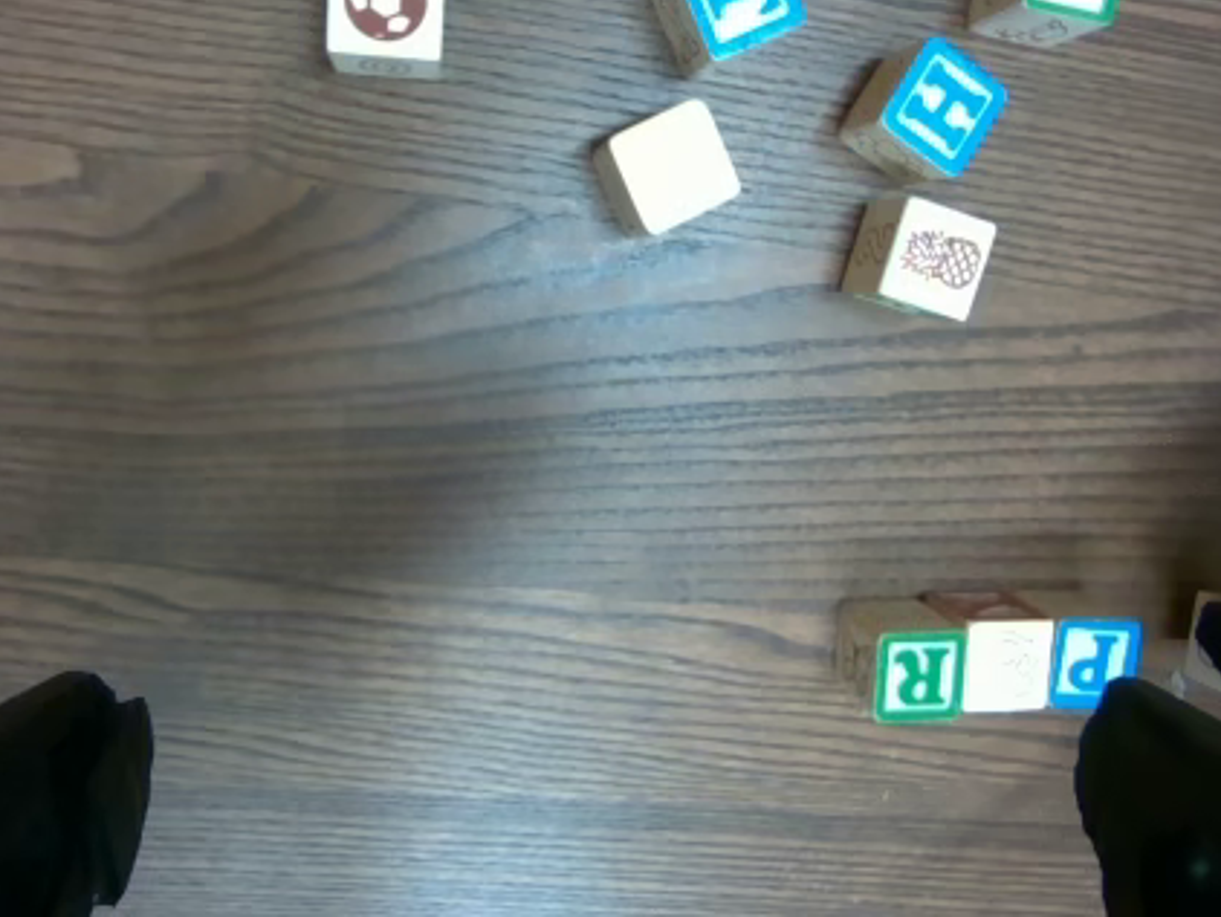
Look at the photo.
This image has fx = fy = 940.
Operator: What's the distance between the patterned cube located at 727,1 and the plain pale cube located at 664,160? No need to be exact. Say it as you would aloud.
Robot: Forty-seven millimetres.
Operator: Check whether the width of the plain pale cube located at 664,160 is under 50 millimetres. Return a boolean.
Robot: True
